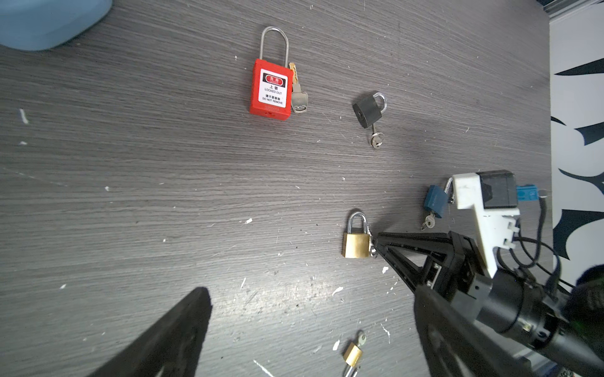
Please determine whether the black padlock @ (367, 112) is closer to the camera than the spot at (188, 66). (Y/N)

N

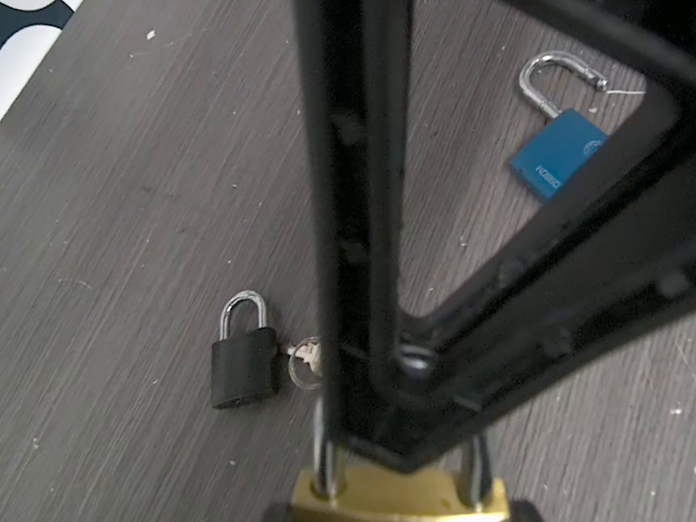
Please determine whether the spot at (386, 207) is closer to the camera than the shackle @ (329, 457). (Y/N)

Y

